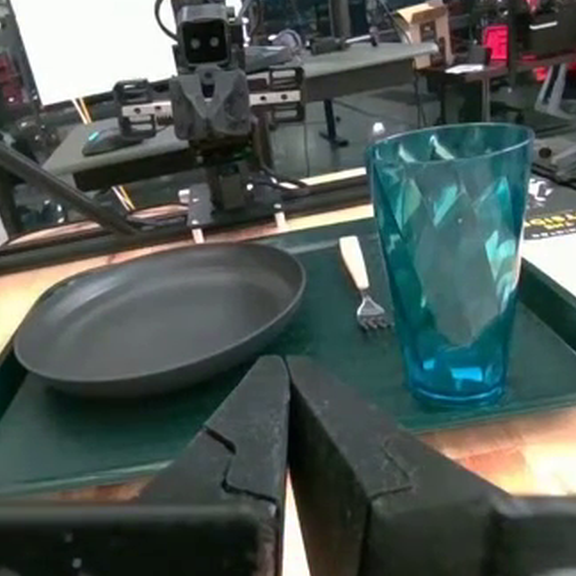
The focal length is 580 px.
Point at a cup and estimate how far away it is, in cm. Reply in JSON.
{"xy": [447, 171], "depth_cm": 28.9}
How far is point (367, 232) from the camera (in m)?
0.645
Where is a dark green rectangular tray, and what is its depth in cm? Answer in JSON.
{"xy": [32, 441], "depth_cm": 40.7}
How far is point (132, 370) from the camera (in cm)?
46.7
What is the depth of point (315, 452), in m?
0.080
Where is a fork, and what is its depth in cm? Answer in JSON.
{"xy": [372, 315], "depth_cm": 47.5}
